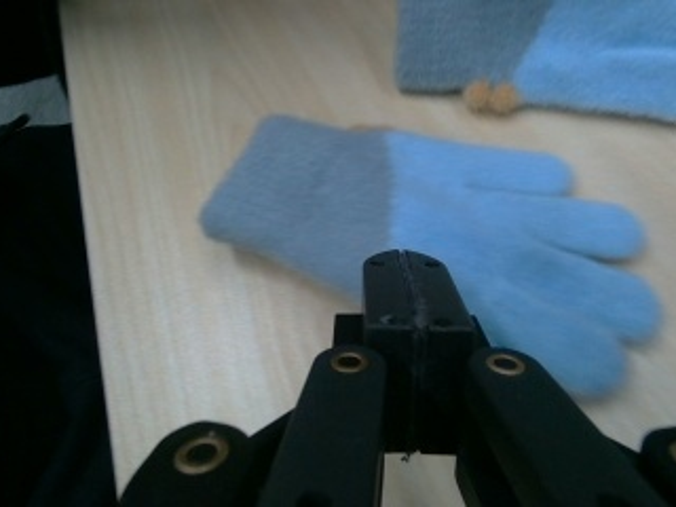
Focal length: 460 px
20 cm: is the spot at pixel 543,341 farther than that from the camera?
(1) Yes
(2) No
2
Which is at a greater distance from the camera, the spot at pixel 522,332 or the spot at pixel 60,476?
(1) the spot at pixel 60,476
(2) the spot at pixel 522,332
1
How far back from the lens is the spot at pixel 233,271?
(1) 22 cm
(2) 15 cm
(3) 11 cm
2
Camera-to-spot at pixel 151,429 range?
(1) 6 cm
(2) 13 cm
2
From the camera, how far is the spot at pixel 425,176?
(1) 10 cm
(2) 4 cm
(3) 14 cm
(4) 7 cm
3
Find the depth of the spot at pixel 649,214.
(1) 4 cm
(2) 2 cm
(3) 7 cm
(4) 13 cm
4
